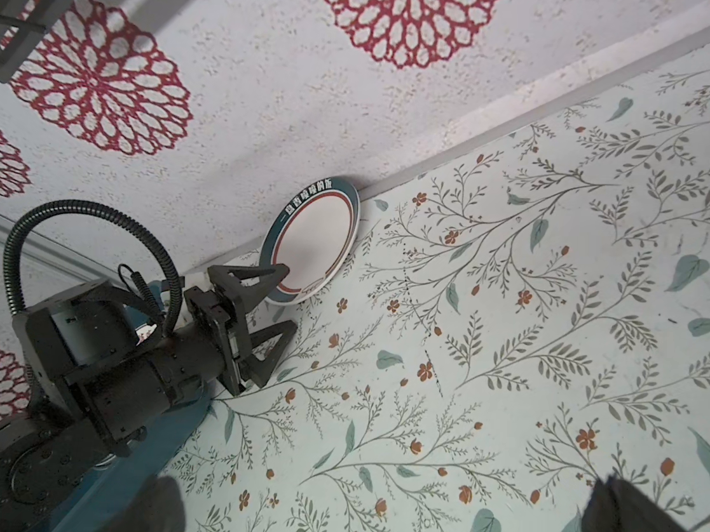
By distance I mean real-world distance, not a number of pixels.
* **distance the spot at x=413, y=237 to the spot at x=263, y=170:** 25.5 centimetres
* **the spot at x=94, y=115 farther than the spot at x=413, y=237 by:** 8.9 centimetres
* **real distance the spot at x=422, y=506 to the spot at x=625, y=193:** 29.0 centimetres
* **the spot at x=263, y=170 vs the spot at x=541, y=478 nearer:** the spot at x=541, y=478
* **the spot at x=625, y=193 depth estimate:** 33.4 centimetres
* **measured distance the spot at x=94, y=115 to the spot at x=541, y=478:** 61.0 centimetres
